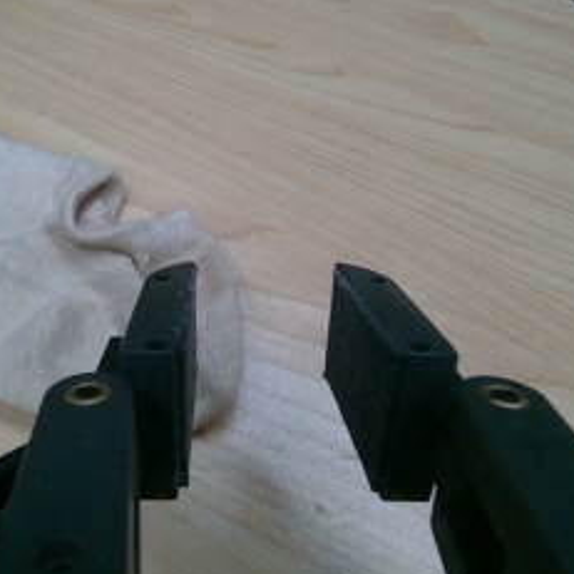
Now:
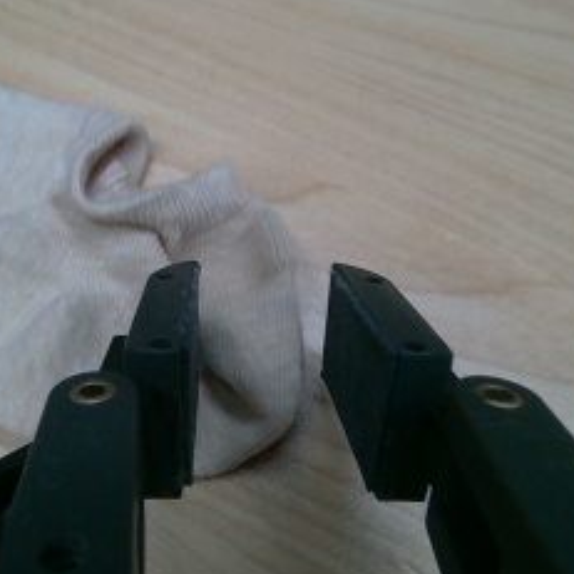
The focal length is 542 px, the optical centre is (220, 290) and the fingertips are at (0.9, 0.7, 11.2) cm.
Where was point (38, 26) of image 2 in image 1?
[31, 90]
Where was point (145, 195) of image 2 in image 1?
[123, 226]
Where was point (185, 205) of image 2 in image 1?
[153, 236]
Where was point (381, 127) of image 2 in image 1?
[307, 185]
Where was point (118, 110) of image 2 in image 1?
[99, 161]
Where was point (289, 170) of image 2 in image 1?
[234, 214]
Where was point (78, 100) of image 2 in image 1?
[65, 152]
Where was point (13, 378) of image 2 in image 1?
[13, 364]
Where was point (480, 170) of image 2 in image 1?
[381, 220]
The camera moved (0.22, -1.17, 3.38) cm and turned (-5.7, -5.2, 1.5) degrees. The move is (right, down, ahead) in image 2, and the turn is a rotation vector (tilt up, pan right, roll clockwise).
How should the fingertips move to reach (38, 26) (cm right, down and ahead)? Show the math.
Match in image 1: (31, 90)
Lens distortion: small
With the camera's turn undone = (31, 90) rotated by (5.7, 5.2, -1.5) degrees = (72, 37)
Parallax in x = 72 - 38 = 34 px
Pixels from centre = 72 - 220 = -148 px
Depth = (focal length * move right - pixels from centre * move ahead) / parallax = (542 * 0.22 - (-148) * 3.38) / 34 = (119.24 - (-500.24)) / 34 = 619.48 / 34 = 18.2 cm
Right of the camera ~ -6.2 cm
Down from the camera ~ -9.0 cm
From the fingertips = (right, down, depth) - fingertips = (-6.2, -9.0, 18.2) - (0.9, 0.7, 11.2) = (-7.1, -9.7, 7.0) cm
Between the fingers? no
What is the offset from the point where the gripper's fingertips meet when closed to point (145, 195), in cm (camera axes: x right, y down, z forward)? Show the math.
Match in image 1: (123, 226)
Lens distortion: small
With the camera's turn undone = (123, 226) rotated by (5.7, 5.2, -1.5) degrees = (170, 174)
Parallax in x = 170 - 145 = 25 px
Pixels from centre = 170 - 220 = -50 px
Depth = (focal length * move right - pixels from centre * move ahead) / parallax = (542 * 0.22 - (-50) * 3.38) / 25 = (119.24 - (-169)) / 25 = 288.24 / 25 = 11.5 cm
Right of the camera = (x - centre x) * depth / focal length = (145 - 220) * 11.5 / 542 = -1.6 cm
Down from the camera = (y - centre y) * depth / focal length = (195 - 290) * 11.5 / 542 = -2.0 cm
From the fingertips = (right, down, depth) - fingertips = (-1.6, -2.0, 11.5) - (0.9, 0.7, 11.2) = (-2.5, -2.7, 0.3) cm
Between the fingers? no
